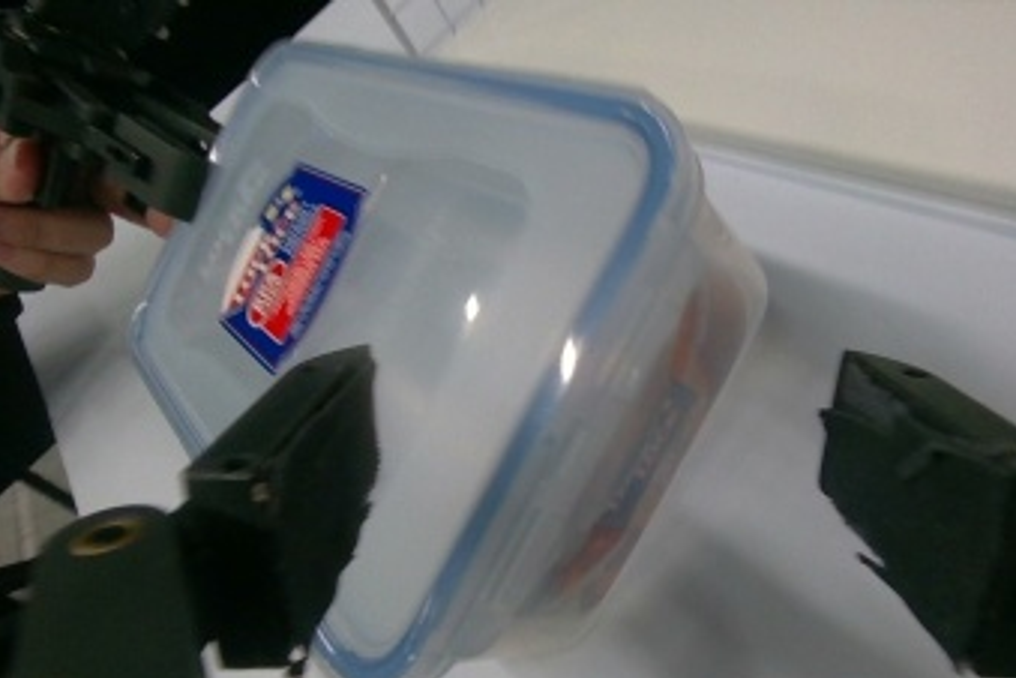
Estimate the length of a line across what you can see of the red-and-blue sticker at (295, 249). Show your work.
Real span ≈ 5.7 cm
Edges: (246, 348), (332, 176)
Span in pixels = sqrt((332 - 246)^2 + (348 - 176)^2) = 192 px
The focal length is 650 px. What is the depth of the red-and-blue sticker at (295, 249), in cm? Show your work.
Depth = focal length * real span / span in pixels = 650 * 5.7 / 192 = 19.3 cm
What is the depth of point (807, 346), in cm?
18.4
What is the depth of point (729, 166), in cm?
23.6
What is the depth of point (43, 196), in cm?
26.2
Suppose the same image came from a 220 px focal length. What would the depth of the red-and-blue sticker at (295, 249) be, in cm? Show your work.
Depth = focal length * real span / span in pixels = 220 * 5.7 / 192 = 6.5 cm
